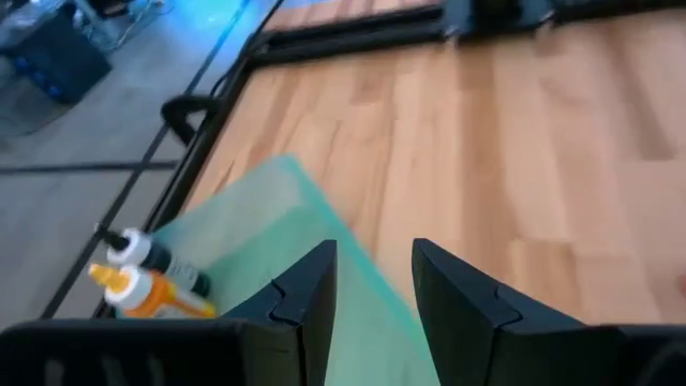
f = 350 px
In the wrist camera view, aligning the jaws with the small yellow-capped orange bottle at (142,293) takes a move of 15.5 cm to the left and 9.3 cm down.
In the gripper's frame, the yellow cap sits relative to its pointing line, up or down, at 7.2 cm down.
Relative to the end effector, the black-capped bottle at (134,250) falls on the left.
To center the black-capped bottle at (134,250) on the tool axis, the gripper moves 17.0 cm to the left and 7.2 cm down.
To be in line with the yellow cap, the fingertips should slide 17.0 cm to the left.
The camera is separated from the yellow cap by 22.8 cm.
